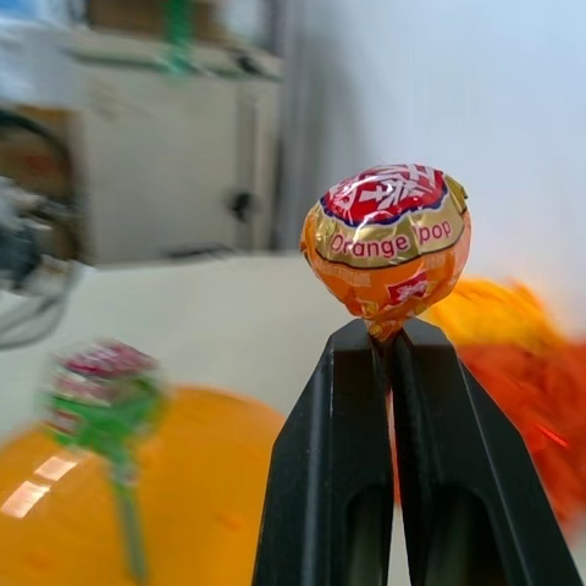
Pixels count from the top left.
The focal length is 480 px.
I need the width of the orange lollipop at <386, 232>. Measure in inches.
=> roughly 1.1 in
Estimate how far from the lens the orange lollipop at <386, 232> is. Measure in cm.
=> roughly 7.4 cm
